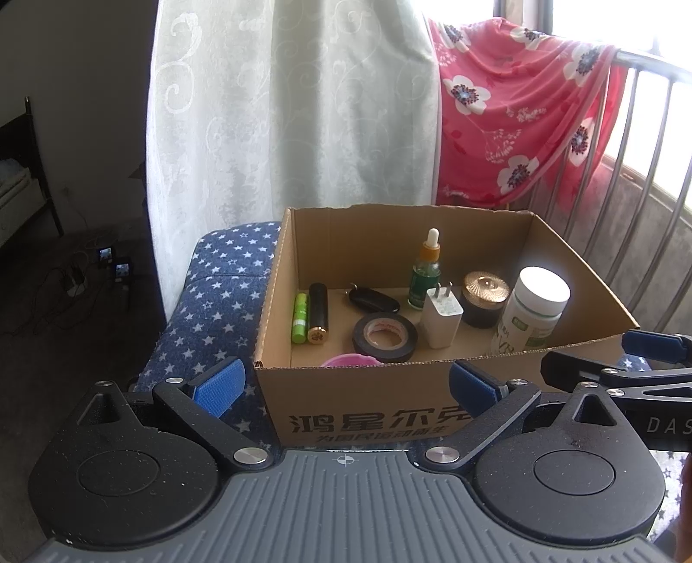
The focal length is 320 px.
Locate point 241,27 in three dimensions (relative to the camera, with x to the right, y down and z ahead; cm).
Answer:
(-16.8, -41.0, 37.6)

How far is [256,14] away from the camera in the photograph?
14.86 inches

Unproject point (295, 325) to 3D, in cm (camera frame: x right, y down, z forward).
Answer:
(-5.4, 4.1, 33.1)

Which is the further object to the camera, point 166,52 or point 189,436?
point 166,52

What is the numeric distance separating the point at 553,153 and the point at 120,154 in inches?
81.80

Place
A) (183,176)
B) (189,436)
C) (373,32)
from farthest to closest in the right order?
(373,32)
(183,176)
(189,436)

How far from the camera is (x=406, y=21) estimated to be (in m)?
0.78

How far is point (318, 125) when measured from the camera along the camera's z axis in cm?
83.9

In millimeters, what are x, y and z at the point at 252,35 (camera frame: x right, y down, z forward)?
(-156, -411, 400)

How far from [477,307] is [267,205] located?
513 millimetres

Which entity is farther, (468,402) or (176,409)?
(468,402)

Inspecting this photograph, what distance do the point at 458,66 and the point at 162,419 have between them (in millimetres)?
1639

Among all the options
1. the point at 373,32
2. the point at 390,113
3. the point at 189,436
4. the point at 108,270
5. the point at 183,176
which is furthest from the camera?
the point at 108,270

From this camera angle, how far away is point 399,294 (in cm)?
39.7

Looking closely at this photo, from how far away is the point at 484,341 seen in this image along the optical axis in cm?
33.5

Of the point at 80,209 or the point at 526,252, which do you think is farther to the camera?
the point at 80,209

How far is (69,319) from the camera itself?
0.96 metres

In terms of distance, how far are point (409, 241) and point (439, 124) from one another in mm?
936

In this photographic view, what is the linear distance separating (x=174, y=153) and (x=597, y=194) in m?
1.32

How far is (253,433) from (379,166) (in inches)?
39.89

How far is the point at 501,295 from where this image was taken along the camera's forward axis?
335 mm

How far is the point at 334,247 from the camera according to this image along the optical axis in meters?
0.37

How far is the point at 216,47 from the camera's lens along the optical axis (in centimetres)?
36.2
